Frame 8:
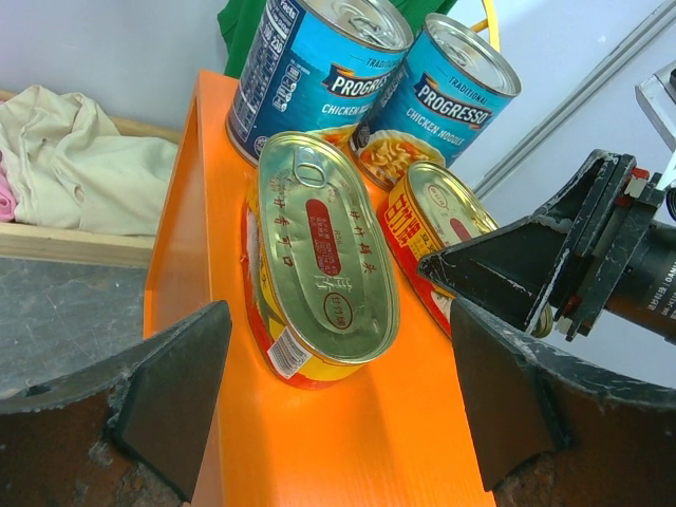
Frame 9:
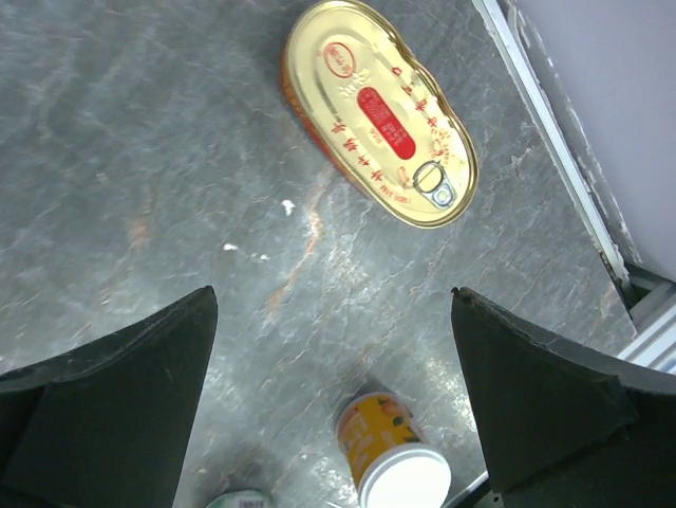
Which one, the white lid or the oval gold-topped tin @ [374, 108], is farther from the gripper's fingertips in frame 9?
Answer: white lid
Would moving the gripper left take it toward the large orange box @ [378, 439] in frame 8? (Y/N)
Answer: N
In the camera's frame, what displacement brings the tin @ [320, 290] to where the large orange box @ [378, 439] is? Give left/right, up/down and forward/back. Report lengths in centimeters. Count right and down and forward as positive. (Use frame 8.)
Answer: [2.9, 7.8, 1.5]
